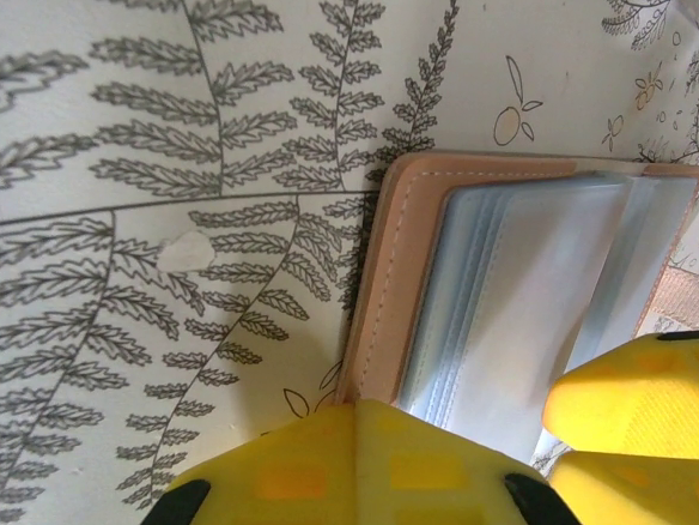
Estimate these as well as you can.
Question: Is the gap between the camera and the spot at pixel (546, 372) smaller than 80 millimetres? Answer yes or no.
Answer: no

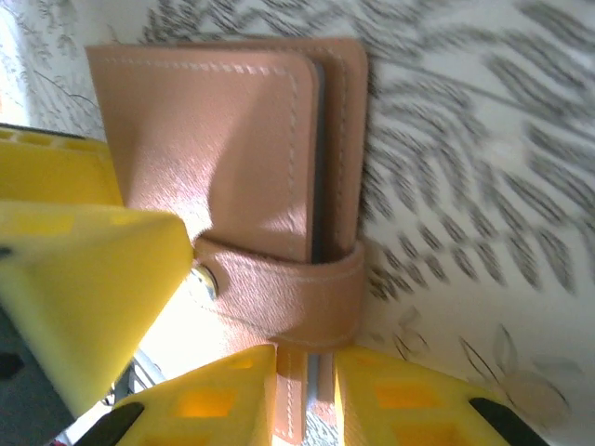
Question: Is the gap between the camera and the spot at pixel (535, 382) smaller than 40 millimetres? Answer yes or no.
Answer: no

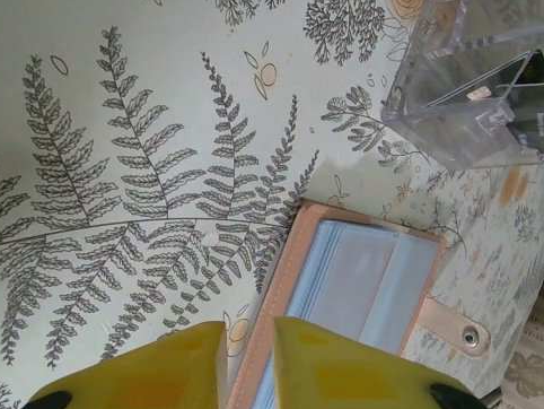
Question: Is the gap between the camera and the spot at pixel (36, 385) smaller than 300 millimetres? Answer yes or no.
Answer: yes

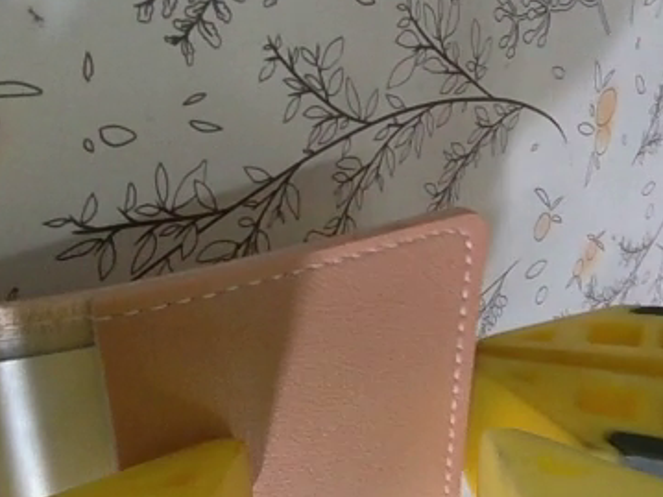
Question: Is the gap between the camera and the spot at pixel (344, 124) smaller than 60 millimetres? Answer yes or no.
Answer: no

